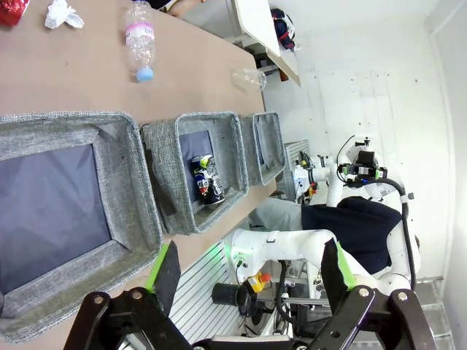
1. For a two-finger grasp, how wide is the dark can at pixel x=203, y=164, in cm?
about 5.5 centimeters
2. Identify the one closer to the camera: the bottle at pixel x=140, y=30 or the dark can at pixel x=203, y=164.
the bottle
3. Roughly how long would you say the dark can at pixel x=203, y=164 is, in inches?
about 4.4 inches
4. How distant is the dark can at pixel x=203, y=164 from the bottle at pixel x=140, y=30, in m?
about 0.311 meters
